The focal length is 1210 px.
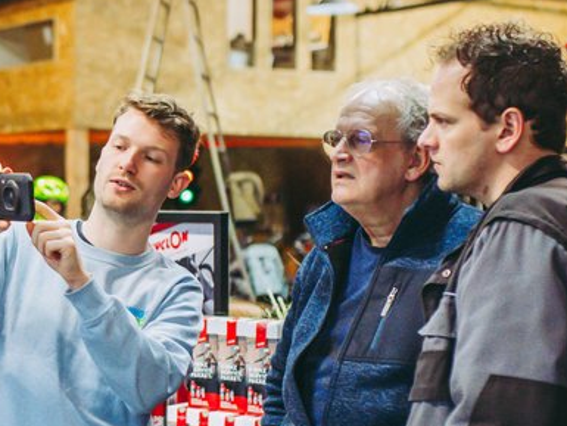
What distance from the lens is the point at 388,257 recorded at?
245cm

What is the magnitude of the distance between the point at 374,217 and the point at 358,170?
0.10 m

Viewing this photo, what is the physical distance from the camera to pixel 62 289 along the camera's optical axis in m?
2.38

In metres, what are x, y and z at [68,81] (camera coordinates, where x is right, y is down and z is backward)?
(-2.49, -1.52, -14.00)

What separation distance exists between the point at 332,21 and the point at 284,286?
5.86 m

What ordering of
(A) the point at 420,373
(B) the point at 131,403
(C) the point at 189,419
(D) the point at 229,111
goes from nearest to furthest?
(A) the point at 420,373 < (B) the point at 131,403 < (C) the point at 189,419 < (D) the point at 229,111

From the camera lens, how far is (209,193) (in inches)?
748

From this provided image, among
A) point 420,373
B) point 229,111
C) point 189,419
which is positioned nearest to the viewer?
point 420,373

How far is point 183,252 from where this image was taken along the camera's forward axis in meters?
3.83

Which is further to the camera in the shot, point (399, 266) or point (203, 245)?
point (203, 245)

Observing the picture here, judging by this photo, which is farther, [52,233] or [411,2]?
[411,2]

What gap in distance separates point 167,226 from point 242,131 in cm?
1191

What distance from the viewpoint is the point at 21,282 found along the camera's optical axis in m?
2.43

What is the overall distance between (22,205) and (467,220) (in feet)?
2.97

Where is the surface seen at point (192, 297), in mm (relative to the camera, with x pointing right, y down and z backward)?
(-191, 175, -2521)

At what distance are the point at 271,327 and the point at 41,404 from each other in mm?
1004

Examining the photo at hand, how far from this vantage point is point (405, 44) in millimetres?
17559

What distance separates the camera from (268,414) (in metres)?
2.71

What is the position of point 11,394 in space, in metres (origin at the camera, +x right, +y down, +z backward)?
(-0.53, 0.35, -2.33)

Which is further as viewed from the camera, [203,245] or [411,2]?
[411,2]

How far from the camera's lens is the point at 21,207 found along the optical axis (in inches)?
84.5

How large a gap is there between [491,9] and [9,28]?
7494 millimetres

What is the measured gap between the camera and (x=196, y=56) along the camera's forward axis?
45.4 feet
